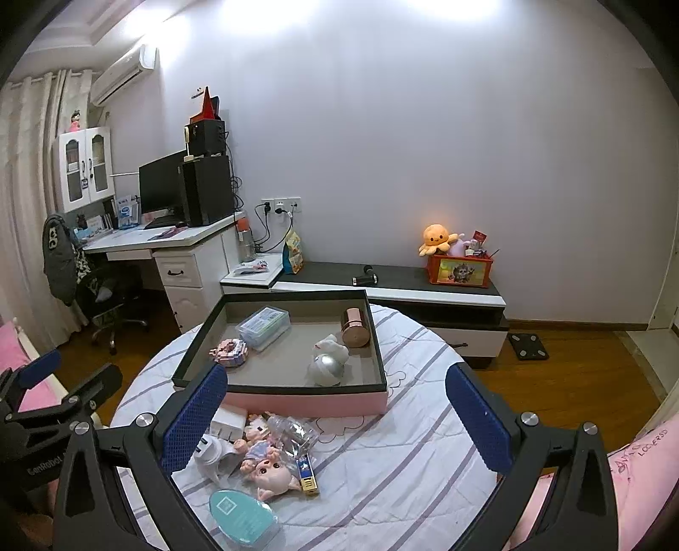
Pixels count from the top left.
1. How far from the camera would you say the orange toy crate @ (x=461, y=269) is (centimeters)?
The estimated depth of the orange toy crate @ (x=461, y=269) from the camera is 120.7 centimetres.
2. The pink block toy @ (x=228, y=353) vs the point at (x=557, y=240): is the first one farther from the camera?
No
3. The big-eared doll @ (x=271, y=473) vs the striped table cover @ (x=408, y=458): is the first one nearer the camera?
Yes
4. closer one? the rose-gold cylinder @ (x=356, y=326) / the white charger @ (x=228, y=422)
When the rose-gold cylinder @ (x=356, y=326) and the white charger @ (x=228, y=422) are compared by distance to the camera, the closer is the white charger.
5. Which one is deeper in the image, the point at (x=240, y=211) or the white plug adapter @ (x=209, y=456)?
In terms of distance to the camera, between the white plug adapter @ (x=209, y=456) and the point at (x=240, y=211) the larger belongs to the point at (x=240, y=211).
